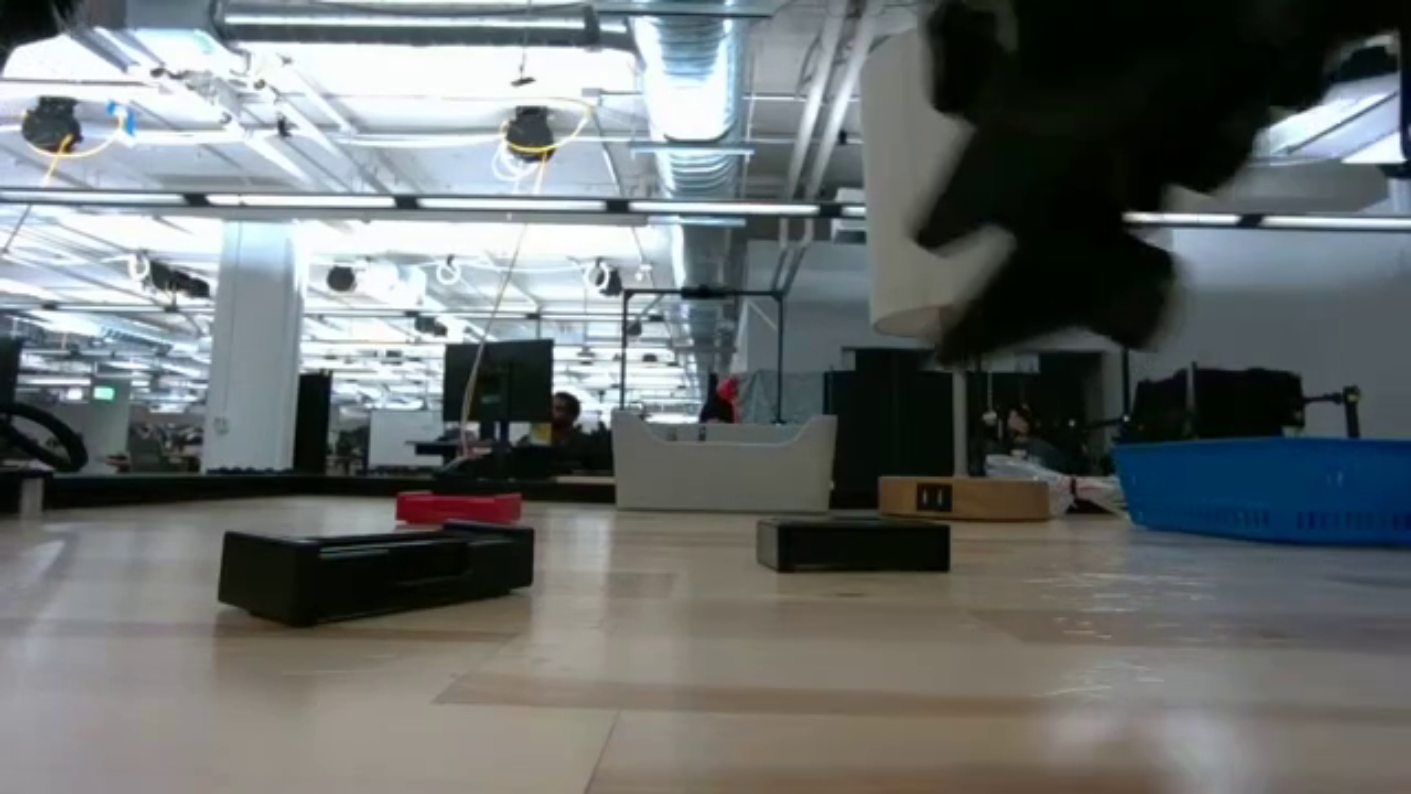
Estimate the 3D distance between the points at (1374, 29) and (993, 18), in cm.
14.2
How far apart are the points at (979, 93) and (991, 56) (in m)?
0.016
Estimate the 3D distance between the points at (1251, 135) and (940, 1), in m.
0.101
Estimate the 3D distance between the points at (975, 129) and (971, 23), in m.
0.084
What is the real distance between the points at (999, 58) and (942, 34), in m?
0.021
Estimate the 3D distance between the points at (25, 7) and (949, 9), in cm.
59.2
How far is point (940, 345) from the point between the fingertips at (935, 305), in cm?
2.4
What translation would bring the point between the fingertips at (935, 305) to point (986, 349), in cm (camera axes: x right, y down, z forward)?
2.0, 1.1, 1.5
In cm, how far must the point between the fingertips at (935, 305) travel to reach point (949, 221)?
3.0
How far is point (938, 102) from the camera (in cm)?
27.0
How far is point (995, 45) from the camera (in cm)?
24.3
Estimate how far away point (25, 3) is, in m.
0.472
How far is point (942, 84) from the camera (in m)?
0.268
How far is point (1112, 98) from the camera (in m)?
0.165
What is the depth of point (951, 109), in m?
0.272
